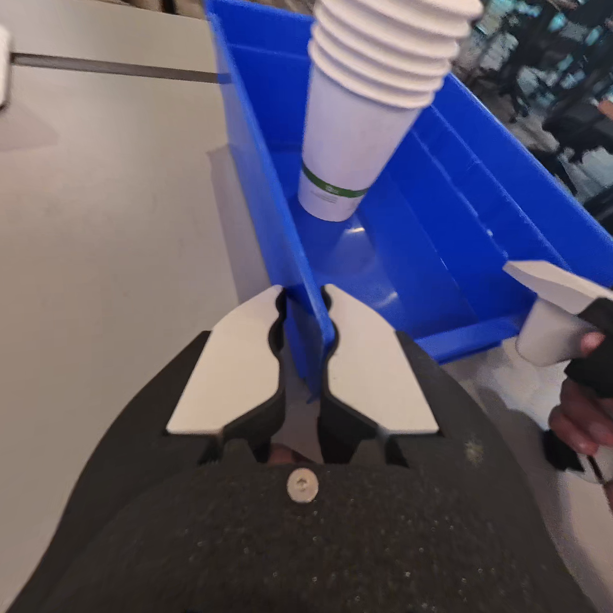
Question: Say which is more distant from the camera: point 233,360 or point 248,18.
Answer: Farther: point 248,18

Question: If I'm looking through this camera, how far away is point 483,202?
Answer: Somewhere near 226 mm.

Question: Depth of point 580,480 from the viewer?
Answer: Approximately 196 mm.

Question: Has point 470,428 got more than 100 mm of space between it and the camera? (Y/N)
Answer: N

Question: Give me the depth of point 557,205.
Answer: Looks like 186 mm.

